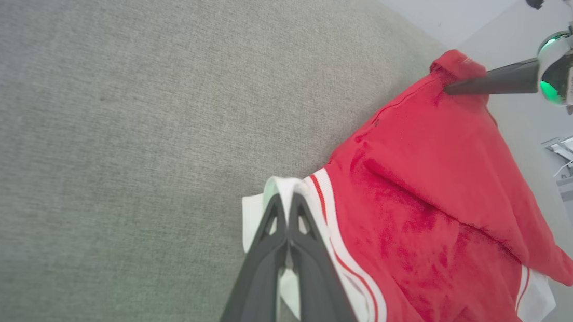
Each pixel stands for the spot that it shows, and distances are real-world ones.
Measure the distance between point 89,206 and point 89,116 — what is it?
49 mm

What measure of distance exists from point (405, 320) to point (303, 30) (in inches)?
9.34

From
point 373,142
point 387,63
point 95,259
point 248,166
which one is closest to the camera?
point 95,259

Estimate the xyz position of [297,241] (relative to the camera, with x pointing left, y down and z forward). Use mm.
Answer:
(-3, 24, 75)

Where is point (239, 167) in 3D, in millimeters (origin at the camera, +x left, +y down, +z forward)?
(31, 4, 166)

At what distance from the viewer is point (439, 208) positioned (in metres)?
0.224

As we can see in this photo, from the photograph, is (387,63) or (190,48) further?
(387,63)

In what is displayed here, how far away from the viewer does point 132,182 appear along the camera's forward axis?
0.459 ft

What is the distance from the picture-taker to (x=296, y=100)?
19.8 cm

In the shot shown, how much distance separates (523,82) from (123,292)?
1.132 feet

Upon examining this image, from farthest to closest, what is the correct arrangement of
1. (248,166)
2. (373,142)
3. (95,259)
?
(373,142), (248,166), (95,259)

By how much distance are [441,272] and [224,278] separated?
0.180 metres

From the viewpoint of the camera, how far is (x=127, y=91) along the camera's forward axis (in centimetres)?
15.0

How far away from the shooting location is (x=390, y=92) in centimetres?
24.6

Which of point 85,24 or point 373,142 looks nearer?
point 85,24

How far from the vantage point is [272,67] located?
197 millimetres

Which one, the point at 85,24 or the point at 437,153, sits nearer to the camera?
the point at 85,24

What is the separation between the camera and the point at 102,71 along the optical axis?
146 mm

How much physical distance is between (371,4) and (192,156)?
28.7 cm

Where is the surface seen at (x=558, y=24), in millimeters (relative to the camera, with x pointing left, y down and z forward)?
(-758, -382, 645)

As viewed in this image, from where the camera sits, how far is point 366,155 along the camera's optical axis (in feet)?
0.658

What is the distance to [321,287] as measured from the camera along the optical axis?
6.2 centimetres

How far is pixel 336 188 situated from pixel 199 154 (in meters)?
0.095
